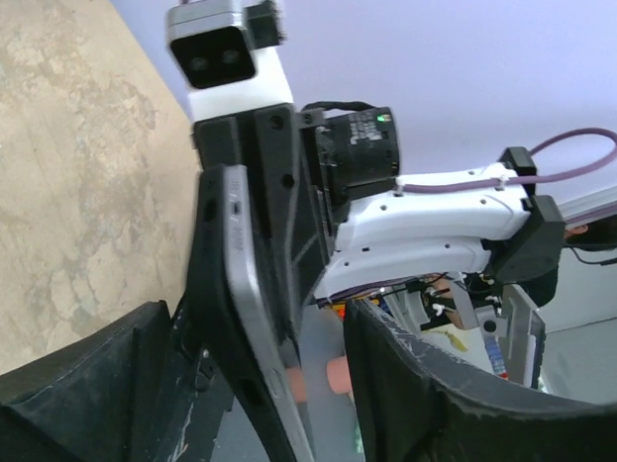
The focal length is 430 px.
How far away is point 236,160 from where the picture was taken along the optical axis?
0.749 ft

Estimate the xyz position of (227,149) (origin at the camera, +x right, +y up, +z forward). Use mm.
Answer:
(-44, 44, 228)

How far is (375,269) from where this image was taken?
470 mm

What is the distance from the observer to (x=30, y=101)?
0.399 metres

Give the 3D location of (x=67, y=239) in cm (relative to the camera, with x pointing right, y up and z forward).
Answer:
(-22.6, -0.8, 38.4)

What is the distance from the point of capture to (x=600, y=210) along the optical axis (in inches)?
28.13

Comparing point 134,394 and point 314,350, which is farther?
point 314,350

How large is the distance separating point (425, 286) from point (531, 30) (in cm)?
100.9

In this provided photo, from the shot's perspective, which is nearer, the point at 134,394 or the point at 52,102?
the point at 134,394

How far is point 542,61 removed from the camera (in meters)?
0.615

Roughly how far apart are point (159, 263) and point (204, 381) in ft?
0.479

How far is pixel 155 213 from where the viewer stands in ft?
1.700

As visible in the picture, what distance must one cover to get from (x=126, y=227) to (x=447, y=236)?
344 mm

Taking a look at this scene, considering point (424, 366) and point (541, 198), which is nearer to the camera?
point (424, 366)

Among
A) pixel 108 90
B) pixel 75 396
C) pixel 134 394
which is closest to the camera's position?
pixel 75 396

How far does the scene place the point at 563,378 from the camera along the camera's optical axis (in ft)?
9.317

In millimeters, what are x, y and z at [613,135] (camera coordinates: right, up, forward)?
(457, 144, 666)

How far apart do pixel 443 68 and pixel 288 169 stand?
49.8 cm

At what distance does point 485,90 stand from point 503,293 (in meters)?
0.421

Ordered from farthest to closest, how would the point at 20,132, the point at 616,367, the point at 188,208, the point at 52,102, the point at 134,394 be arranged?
the point at 616,367, the point at 188,208, the point at 52,102, the point at 20,132, the point at 134,394

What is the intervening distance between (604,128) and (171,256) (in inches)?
25.93

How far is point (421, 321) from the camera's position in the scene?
1.494 m

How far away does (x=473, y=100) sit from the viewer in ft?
2.151
